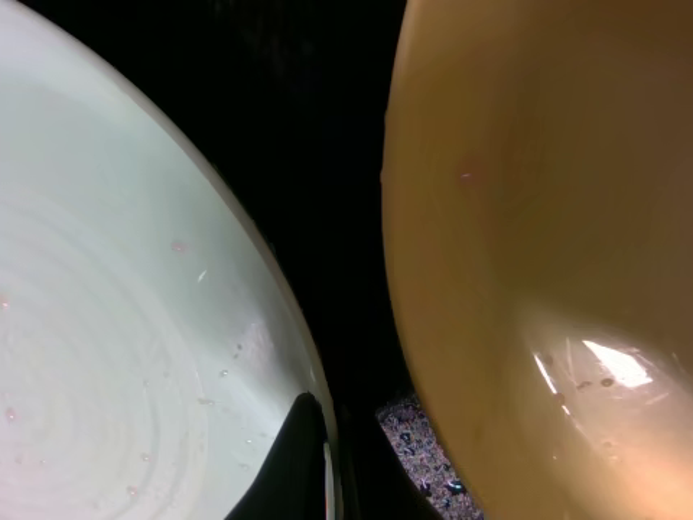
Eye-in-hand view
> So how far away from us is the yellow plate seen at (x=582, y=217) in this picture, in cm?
8.2cm
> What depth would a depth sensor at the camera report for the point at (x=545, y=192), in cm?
8.1cm
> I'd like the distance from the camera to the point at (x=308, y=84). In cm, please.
8.5cm
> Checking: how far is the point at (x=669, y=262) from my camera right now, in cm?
8.2cm
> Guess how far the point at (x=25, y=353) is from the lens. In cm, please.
12.5cm
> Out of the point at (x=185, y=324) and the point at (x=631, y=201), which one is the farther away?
the point at (x=185, y=324)
